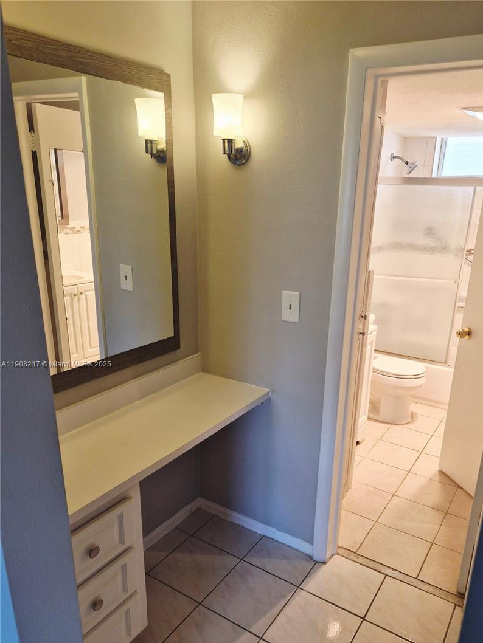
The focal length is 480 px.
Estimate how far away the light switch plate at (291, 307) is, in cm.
201.7
